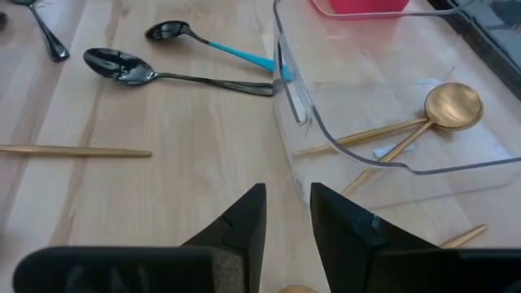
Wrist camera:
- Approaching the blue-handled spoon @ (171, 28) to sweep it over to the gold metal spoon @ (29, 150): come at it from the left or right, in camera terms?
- Right
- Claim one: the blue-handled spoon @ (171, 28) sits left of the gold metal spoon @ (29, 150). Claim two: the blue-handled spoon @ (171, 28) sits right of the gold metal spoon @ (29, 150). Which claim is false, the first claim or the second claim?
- The first claim
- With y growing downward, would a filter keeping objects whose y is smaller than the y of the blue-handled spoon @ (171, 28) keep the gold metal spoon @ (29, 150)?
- No
